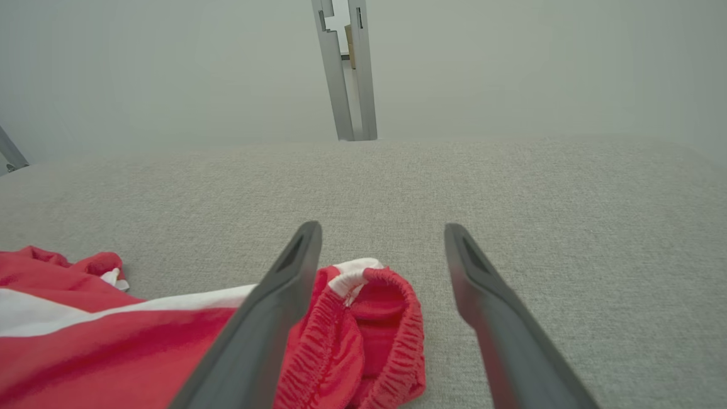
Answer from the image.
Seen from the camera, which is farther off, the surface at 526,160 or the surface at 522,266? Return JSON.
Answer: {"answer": "surface at 526,160"}
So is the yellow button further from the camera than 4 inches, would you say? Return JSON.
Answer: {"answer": null}
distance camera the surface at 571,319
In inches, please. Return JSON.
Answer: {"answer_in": 6.8}
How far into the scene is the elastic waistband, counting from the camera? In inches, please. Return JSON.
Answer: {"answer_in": 6.4}
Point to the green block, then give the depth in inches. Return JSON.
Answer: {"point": null, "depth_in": null}
